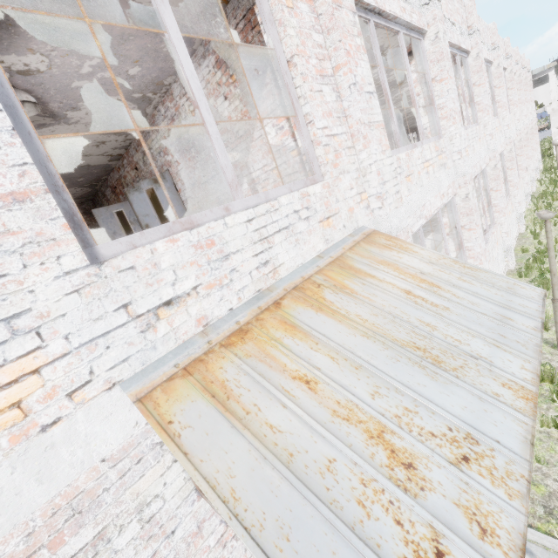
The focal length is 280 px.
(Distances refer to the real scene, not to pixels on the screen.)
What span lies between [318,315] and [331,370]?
518 mm

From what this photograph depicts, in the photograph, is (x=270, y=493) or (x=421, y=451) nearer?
(x=270, y=493)

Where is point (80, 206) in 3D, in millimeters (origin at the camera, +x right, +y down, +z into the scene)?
(-7237, -2656, 10180)

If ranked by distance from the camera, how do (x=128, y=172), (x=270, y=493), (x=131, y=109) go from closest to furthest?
1. (x=270, y=493)
2. (x=131, y=109)
3. (x=128, y=172)

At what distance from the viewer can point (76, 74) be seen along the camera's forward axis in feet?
12.5

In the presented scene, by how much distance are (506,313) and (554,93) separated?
37.8 m

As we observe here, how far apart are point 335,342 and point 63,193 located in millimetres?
1945

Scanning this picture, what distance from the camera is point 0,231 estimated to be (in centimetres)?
135

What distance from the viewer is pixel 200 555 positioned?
75.2 inches

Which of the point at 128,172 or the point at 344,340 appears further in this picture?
the point at 128,172

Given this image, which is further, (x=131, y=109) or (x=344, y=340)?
(x=131, y=109)

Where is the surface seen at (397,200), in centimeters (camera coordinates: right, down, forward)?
(167, -110, 394)

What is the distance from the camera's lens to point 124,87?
4484 millimetres

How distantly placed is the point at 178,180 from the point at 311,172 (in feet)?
12.9

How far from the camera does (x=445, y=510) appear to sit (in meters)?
1.25

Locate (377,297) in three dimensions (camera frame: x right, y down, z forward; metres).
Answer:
(0.87, 0.16, 2.44)

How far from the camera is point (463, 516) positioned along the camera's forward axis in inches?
48.5

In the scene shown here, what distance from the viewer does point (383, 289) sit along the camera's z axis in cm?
254

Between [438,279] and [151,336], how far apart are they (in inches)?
102

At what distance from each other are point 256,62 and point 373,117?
1701 millimetres

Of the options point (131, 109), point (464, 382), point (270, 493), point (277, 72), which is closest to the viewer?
point (270, 493)

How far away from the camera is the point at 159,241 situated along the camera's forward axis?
1860 mm

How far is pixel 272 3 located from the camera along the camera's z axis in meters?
2.85
